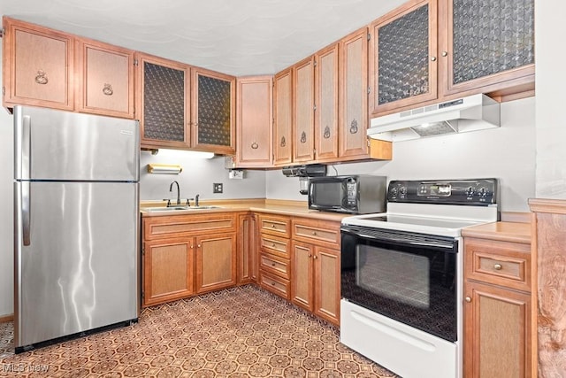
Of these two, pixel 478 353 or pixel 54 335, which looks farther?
pixel 54 335

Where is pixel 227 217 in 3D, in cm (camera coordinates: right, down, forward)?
(-58, 30, 325)

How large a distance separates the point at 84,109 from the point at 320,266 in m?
2.35

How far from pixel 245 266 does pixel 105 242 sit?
4.77 feet

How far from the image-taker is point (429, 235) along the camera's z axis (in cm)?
168

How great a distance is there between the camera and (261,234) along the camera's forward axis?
324 centimetres

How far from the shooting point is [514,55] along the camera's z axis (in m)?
1.66

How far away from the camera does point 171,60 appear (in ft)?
9.98

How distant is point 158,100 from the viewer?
9.81 feet

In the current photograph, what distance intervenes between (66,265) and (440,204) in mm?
2694

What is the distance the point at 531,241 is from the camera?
132 centimetres

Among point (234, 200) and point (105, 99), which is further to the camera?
point (234, 200)

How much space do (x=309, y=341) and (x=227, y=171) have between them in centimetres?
224

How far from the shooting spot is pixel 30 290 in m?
2.14

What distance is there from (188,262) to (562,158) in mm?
2808

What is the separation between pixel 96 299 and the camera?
7.72 ft

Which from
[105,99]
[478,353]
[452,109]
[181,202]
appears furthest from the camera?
[181,202]

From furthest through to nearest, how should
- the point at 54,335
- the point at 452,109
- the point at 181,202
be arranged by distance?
the point at 181,202, the point at 54,335, the point at 452,109

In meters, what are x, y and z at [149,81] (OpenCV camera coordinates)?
(-1.26, -1.02, 2.93)

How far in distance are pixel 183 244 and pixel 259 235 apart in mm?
768

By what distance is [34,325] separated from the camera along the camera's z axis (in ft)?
7.01

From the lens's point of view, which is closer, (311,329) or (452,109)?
(452,109)

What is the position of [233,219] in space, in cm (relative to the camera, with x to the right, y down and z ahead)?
(-53, 33, 328)
